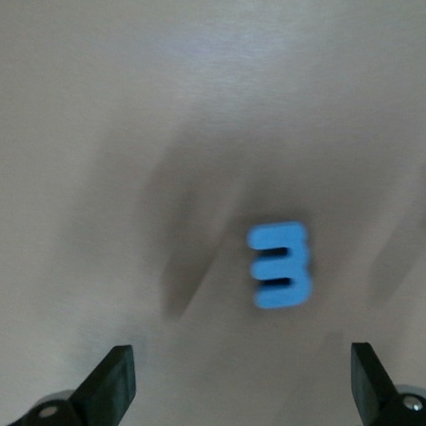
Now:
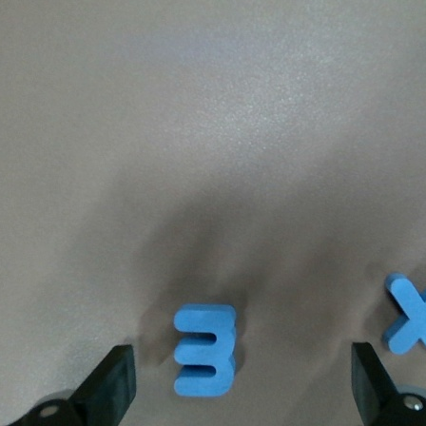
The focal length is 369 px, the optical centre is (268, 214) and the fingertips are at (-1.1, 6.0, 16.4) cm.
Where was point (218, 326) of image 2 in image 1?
[290, 240]
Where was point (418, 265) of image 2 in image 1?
out of view
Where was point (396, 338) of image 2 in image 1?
out of view
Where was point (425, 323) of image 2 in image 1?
out of view
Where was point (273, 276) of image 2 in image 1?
[333, 188]
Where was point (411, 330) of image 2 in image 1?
out of view
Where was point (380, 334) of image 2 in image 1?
out of view
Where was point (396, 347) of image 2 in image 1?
out of view
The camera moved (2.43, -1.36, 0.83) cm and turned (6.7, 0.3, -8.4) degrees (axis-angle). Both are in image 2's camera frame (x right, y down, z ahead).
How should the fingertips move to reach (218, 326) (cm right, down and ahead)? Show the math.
Same point in image 1: (290, 240)
Lens distortion: small
With the camera's turn undone = (290, 240) rotated by (-6.7, -0.3, 8.4) degrees = (281, 287)
Shift in x = 281 - 218 = 63 px
Pixels from centre = 281 - 268 = 13 px
Depth = (focal length * move right - pixels from centre * move ahead) / shift = (369 * 2.43 - 13 * 0.83) / 63 = (896.67 - 10.79) / 63 = 885.88 / 63 = 14.1 cm
Right of the camera = (x - centre x) * depth / focal length = (218 - 268) * 14.1 / 369 = -1.9 cm
Down from the camera = (y - centre y) * depth / focal length = (326 - 214) * 14.1 / 369 = 4.3 cm
Offset = (right, down, depth) - fingertips = (-1.9, 4.3, 14.1) - (-1.1, 6.0, 16.4) = (-0.8, -1.7, -2.3) cm
Between the fingers? no
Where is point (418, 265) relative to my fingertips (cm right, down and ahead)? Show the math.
Same point in image 1: out of view, so can't triangulate
Estimated depth: about 14.8 cm
Right of the camera = (x - centre x) * depth / focal length = (418 - 268) * 14.8 / 369 = 6.0 cm
Down from the camera = (y - centre y) * depth / focal length = (265 - 214) * 14.8 / 369 = 2.0 cm
Offset = (right, down, depth) - fingertips = (6.0, 2.0, 14.8) - (-1.1, 6.0, 16.4) = (7.1, -4.0, -1.6) cm
Between the fingers? no
